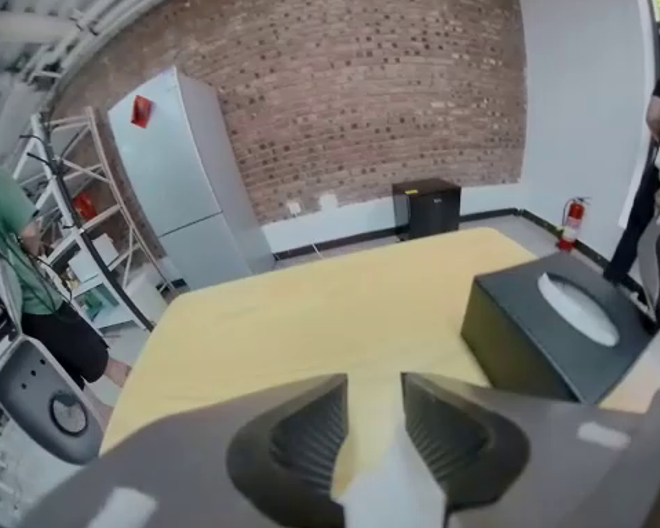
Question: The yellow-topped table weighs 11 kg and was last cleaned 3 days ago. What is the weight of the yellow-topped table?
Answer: The yellow-topped table weighs 11 kg.

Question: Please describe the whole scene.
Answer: A gripper reaches over a pale yellow table, with a dark box with an oval opening on its right side. Behind the table are a tall pale fridge-like cabinet, a brick wall, a small black appliance and a red fire extinguisher. People are partly visible at the left and right edges, and there is a metal frame on the left.

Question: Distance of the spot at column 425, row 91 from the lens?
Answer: About 125.3cm.

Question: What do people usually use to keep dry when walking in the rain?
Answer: An umbrella or a raincoat.

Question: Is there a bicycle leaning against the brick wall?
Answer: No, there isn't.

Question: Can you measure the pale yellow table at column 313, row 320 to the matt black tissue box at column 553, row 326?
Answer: About 22.4cm.

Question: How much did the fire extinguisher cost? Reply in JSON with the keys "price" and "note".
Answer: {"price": null, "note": "The photo doesn't show what the fire extinguisher cost, so I can't tell."}

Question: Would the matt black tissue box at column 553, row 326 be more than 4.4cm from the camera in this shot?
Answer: Yes.

